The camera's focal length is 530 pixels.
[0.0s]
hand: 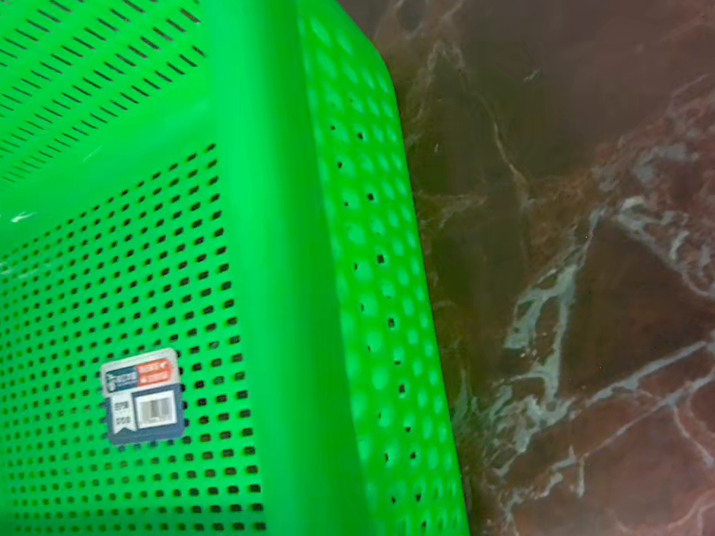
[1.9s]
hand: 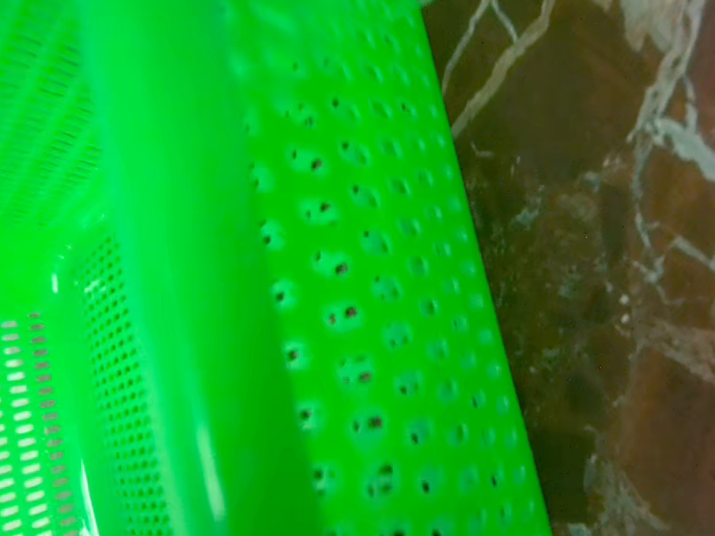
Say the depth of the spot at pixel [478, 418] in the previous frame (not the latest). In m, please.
0.157 m
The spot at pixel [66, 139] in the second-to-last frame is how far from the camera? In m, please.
0.234 m
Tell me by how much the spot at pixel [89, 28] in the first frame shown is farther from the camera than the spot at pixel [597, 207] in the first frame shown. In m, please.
0.051 m
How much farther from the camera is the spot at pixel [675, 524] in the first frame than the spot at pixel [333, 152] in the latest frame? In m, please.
0.030 m
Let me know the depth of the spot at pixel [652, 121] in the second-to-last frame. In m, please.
0.129 m
